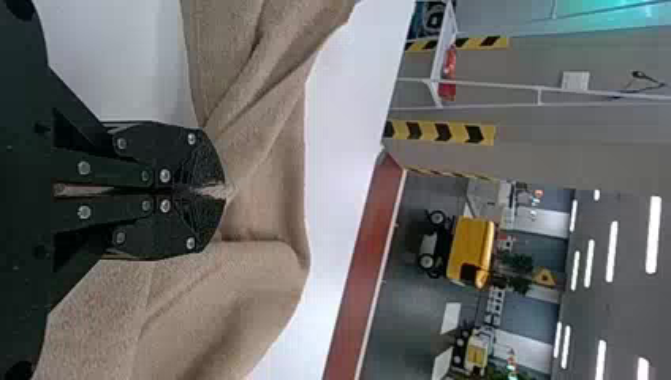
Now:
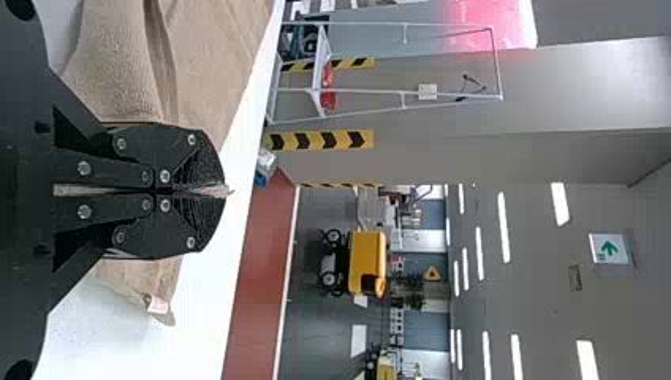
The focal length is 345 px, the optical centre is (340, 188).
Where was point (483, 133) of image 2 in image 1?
[647, 143]
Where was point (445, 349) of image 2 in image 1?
[548, 340]
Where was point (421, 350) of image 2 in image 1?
[520, 336]
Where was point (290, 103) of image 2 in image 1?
[403, 90]
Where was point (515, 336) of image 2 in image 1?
[644, 361]
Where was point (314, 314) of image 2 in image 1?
[407, 292]
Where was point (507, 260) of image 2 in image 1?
[650, 271]
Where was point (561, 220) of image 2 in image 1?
out of view
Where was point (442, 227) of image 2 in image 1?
[566, 209]
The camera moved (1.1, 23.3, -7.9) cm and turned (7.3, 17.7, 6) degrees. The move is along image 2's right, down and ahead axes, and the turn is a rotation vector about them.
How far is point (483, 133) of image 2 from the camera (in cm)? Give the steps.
Same point in image 1: (647, 143)
Lens distortion: small
Without the rotation = (647, 143) rotated by (-7.3, -17.7, -6) degrees = (488, 171)
Shift in y = 171 - 133 = 38 px
Pixels from centre = 171 - 188 = -17 px
Depth = (focal length * move down - pixels from centre * move ahead) / shift = (345 * 23.3 - (-17) * (-7.9)) / 38 = (8038.5 - 134.3) / 38 = 7904.2 / 38 = 208.0 cm
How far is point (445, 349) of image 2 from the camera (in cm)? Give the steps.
Same point in image 1: (548, 340)
Lens distortion: small
Without the rotation = (548, 340) rotated by (-7.3, -17.7, -6) degrees = (445, 355)
Shift in y = 355 - 349 = 6 px, too small to triangulate
Estimated depth ≈ 1328.0 cm
